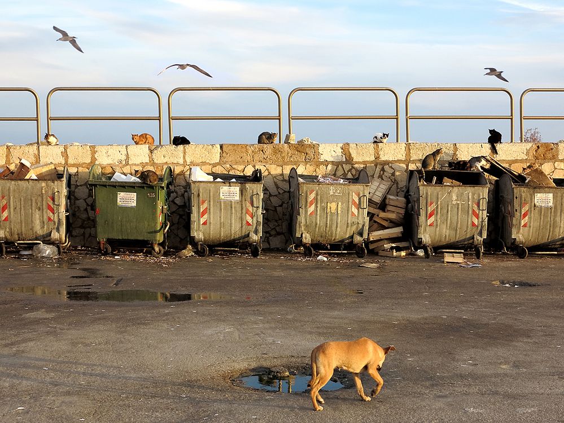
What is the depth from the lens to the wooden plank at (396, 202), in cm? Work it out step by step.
Edges: (385, 199), (406, 203)
Physical span parallel to the image plane ≈ 39.4 cm
Span in pixels = sqrt((406 - 385)^2 + (203 - 199)^2) = 21 px
Focal length ≈ 700 px
Distance = focal length * physical span / span in pixels = 700 * 39.4 / 21 = 1313.3 cm
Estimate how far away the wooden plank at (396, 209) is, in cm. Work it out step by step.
Edges: (385, 207), (404, 211)
Physical span parallel to the image plane ≈ 37.1 cm
Span in pixels = sqrt((404 - 385)^2 + (211 - 207)^2) = 19 px
Distance = focal length * physical span / span in pixels = 700 * 37.1 / 19 = 1366.8 cm
